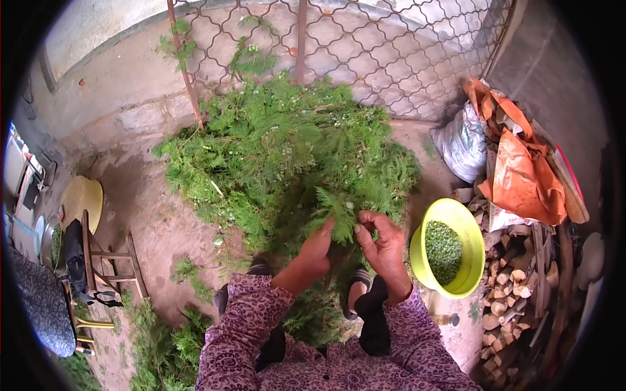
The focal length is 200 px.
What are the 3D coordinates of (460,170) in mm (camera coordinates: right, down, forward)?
(963, -155, 995)

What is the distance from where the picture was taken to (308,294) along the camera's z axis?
0.706 m

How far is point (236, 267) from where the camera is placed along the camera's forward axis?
0.726m

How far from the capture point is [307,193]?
75.3 centimetres

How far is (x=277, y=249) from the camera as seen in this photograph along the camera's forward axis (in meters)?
0.747

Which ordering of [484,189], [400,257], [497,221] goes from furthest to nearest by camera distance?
[484,189]
[497,221]
[400,257]

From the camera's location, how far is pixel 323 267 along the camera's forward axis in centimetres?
33.6

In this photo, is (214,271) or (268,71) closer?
(214,271)

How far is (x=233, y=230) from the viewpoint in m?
0.785

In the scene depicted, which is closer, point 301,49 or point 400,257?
point 400,257

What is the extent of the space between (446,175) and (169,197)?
161.1cm

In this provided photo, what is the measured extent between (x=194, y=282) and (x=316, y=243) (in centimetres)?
65.0

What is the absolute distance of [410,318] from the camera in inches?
11.09

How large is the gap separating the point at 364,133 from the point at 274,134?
14.63 inches

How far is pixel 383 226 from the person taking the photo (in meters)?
0.296

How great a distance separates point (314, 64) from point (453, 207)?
3.236 feet

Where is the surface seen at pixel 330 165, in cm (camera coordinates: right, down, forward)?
(8.4, -11.2, 76.0)

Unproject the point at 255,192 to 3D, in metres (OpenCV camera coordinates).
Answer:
(-0.214, -0.008, 0.786)

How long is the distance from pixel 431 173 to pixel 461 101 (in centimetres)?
60.0

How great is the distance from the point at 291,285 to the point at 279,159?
534mm

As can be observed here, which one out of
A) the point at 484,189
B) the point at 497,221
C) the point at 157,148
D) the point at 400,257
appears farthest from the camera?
the point at 157,148

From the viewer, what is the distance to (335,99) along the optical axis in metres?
0.906

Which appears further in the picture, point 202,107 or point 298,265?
point 202,107
